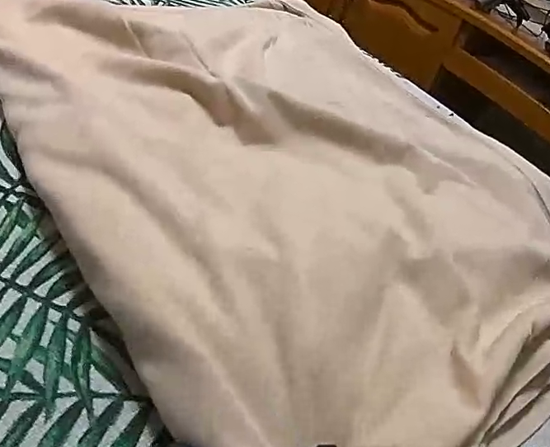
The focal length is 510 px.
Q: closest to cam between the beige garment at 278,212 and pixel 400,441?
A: pixel 400,441
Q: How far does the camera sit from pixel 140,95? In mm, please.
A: 218
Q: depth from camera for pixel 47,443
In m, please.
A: 0.111
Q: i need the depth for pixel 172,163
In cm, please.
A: 18.4
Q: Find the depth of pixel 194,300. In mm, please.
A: 139
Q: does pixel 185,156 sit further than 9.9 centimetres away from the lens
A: yes
